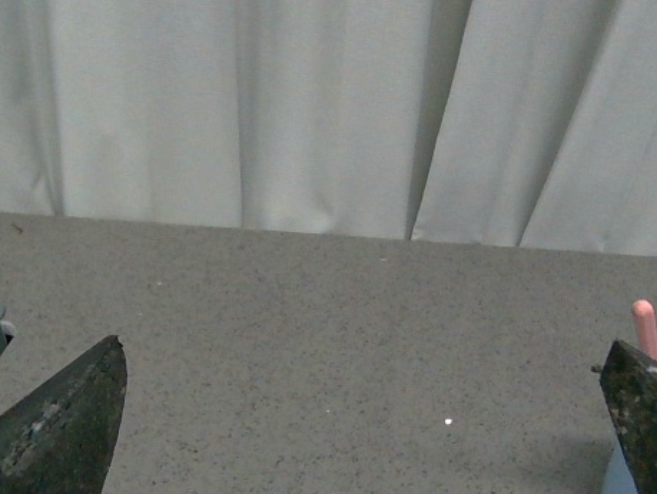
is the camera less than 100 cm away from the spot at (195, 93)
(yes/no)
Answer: Yes
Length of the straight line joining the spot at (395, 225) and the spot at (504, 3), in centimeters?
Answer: 25.1 cm
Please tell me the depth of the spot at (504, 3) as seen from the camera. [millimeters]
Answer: 515 mm
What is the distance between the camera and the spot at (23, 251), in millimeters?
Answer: 599 mm
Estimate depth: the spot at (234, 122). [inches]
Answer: 23.5 in
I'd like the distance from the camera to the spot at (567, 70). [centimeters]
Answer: 56.6 cm
